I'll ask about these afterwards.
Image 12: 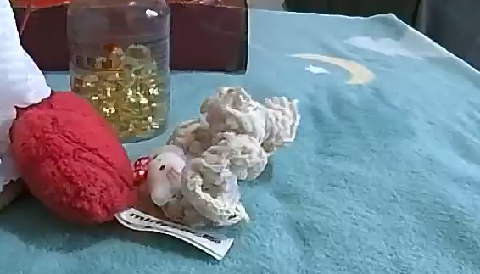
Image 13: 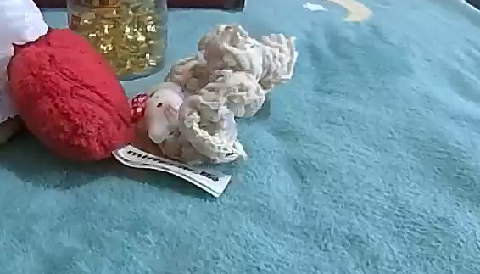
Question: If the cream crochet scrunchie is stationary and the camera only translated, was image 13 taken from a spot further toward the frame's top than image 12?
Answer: no

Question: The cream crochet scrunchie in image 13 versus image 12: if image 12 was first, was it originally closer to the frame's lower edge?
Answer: yes

